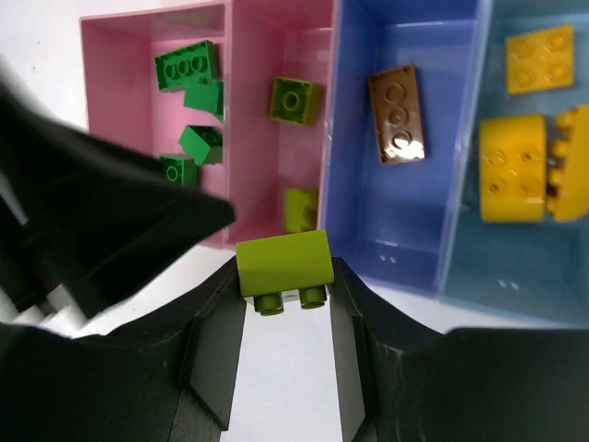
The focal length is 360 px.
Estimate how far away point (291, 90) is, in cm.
27.4
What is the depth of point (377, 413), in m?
0.062
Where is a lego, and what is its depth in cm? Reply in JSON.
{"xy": [540, 55], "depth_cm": 20.2}
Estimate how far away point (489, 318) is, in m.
0.258
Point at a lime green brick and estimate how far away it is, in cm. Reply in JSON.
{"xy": [277, 264], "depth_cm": 12.7}
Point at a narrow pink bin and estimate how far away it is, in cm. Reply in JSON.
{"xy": [264, 40], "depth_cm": 25.9}
